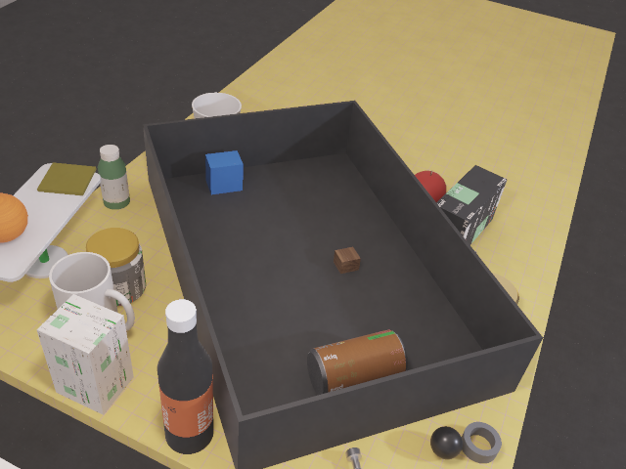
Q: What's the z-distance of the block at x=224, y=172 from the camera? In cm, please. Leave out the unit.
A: 111.3
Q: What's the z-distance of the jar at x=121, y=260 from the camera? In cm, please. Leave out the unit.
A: 87.0
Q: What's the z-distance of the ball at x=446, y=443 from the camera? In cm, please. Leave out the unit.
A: 76.9
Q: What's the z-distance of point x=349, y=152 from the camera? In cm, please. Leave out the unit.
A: 125.7
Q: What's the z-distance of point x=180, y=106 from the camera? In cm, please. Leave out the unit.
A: 272.1
